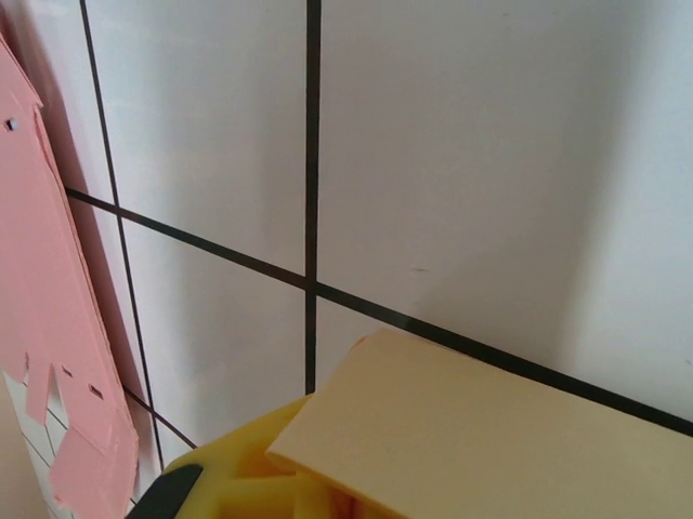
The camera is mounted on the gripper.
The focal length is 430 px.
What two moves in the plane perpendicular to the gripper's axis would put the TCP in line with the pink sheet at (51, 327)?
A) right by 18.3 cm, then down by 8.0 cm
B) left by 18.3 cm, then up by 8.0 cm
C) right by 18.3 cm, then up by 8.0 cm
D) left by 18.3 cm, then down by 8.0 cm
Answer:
D
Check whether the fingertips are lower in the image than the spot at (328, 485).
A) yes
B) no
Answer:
B
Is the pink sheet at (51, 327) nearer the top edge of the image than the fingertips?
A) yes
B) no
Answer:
A
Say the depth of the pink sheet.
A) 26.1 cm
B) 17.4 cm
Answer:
A
